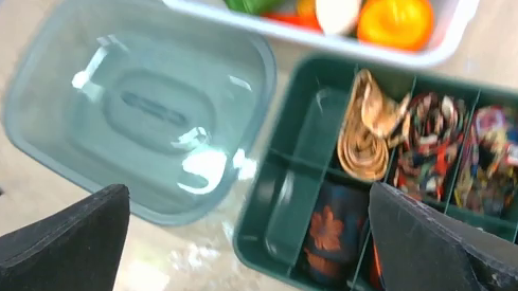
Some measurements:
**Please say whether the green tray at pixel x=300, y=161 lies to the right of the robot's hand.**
yes

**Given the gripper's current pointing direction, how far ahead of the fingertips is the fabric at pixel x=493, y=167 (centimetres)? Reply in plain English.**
13.8 centimeters forward.

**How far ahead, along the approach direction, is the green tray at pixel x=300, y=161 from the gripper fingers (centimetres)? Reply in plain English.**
It's 18.6 centimeters.

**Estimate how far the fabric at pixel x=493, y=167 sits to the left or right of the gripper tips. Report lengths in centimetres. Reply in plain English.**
21.8 centimeters to the right, more or less.

